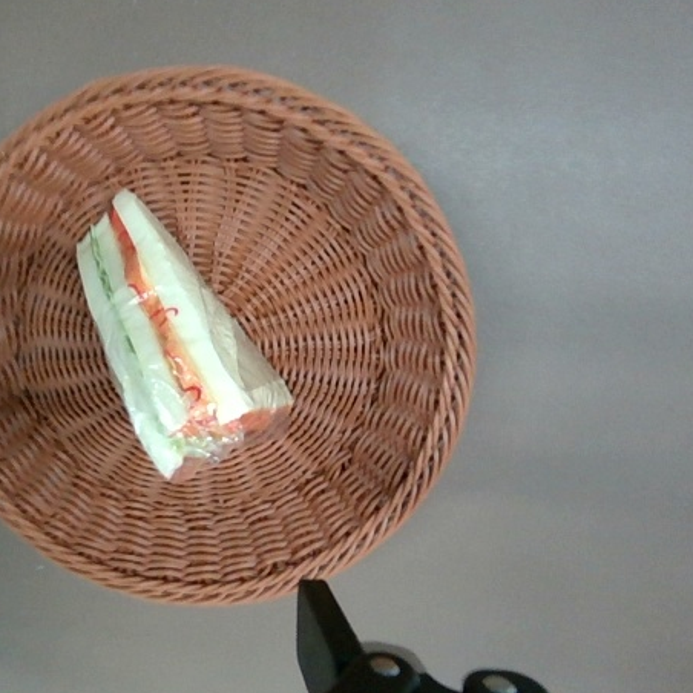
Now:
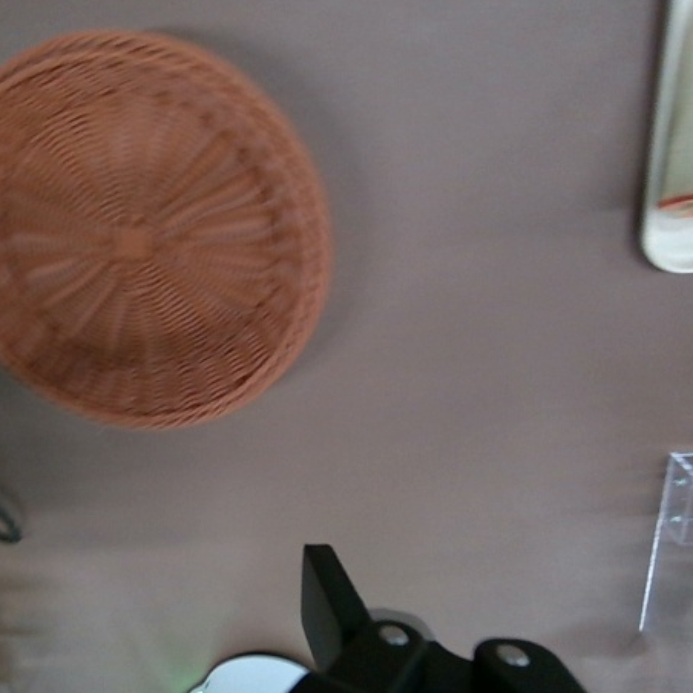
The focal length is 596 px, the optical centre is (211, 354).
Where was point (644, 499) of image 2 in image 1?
out of view
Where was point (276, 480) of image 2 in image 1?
[248, 690]
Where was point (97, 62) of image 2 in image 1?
[263, 116]
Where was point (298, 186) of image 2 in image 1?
[454, 353]
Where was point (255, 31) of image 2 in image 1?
[434, 157]
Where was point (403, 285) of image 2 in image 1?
[492, 499]
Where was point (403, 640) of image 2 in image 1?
on the gripper
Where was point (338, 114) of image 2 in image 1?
[492, 281]
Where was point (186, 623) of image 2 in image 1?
out of view
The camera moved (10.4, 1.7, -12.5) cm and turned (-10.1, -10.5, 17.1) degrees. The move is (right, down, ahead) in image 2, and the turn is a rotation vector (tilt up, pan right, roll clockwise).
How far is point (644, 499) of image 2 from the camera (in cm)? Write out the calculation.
In image 1: out of view, so can't triangulate
Estimated depth ~ 52.9 cm
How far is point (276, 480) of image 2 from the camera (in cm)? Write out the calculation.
In image 1: (248, 690)
Lens distortion: small
Without the rotation = (248, 690) rotated by (10.1, 10.5, -17.1) degrees = (432, 535)
Parallax in x = 432 - 276 = 156 px
Pixels from centre = 432 - 211 = 221 px
Depth = (focal length * move right - pixels from centre * move ahead) / parallax = (596 * 10.4 - 221 * (-12.5)) / 156 = (6198.4 - (-2762.5)) / 156 = 8960.9 / 156 = 57.4 cm
